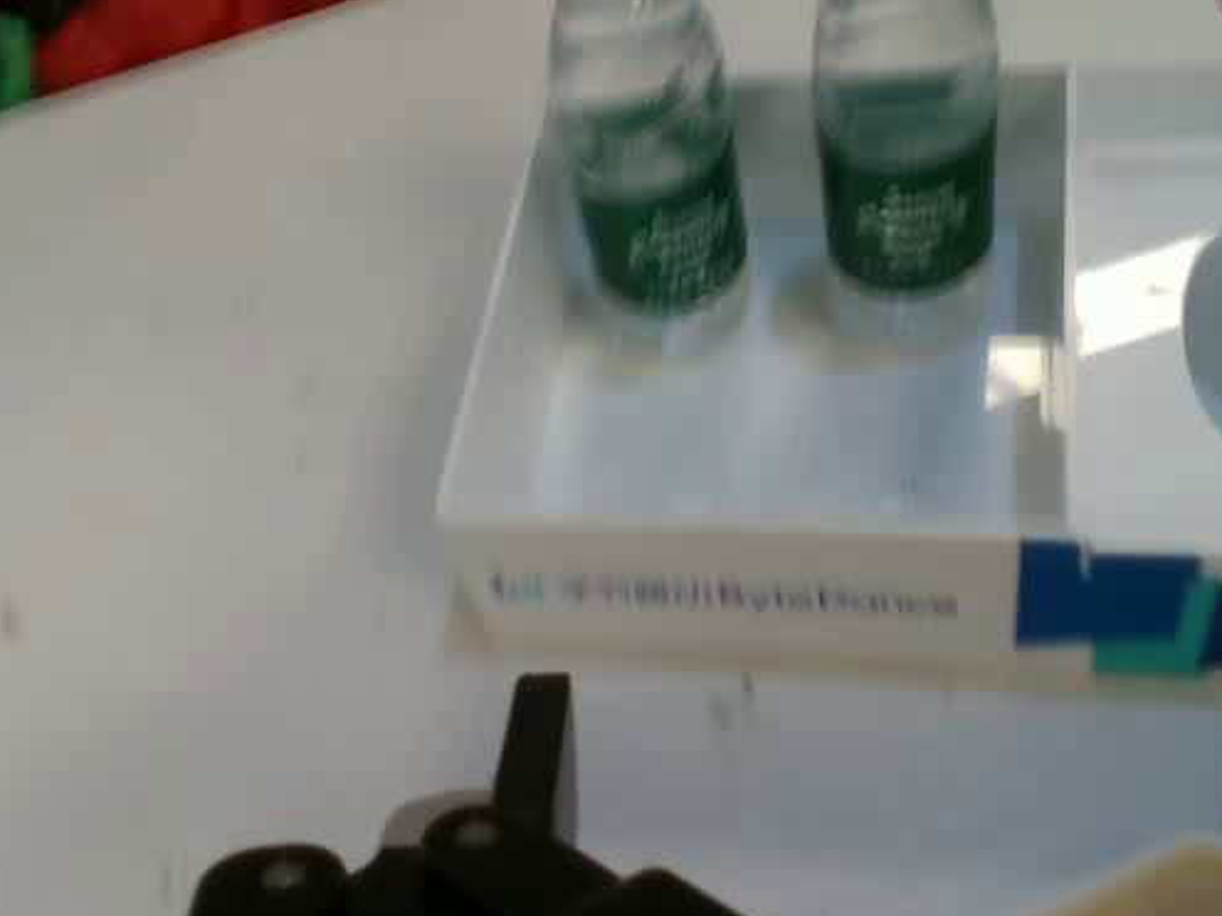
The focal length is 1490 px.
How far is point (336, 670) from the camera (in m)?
0.535
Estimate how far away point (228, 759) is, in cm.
52.2
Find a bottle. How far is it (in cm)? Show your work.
Position in the image: (640, 102)
Edges: (556, 121), (726, 88)
Span in pixels = sqrt((726 - 556)^2 + (121 - 88)^2) = 173 px
Actual span ≈ 5.8 cm
Distance from the camera = focal length * actual span / span in pixels = 1490 * 5.8 / 173 = 50.0 cm
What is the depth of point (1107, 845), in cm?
45.1
